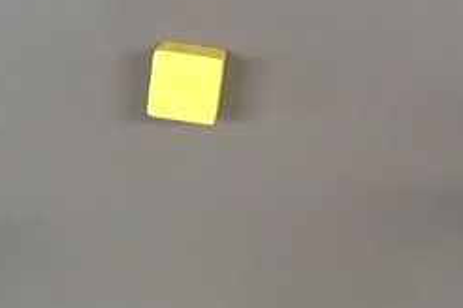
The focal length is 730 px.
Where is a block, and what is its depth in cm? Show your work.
Pixel: (189, 72)
Opposite edges: (152, 78), (221, 87)
Span in the image = sqrt((221 - 152)^2 + (87 - 78)^2) = 70 px
Actual span ≈ 5.0 cm
Depth = focal length * actual span / span in the image = 730 * 5.0 / 70 = 52.1 cm
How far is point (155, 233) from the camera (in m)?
0.60
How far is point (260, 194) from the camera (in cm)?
59.1
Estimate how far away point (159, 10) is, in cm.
56.0
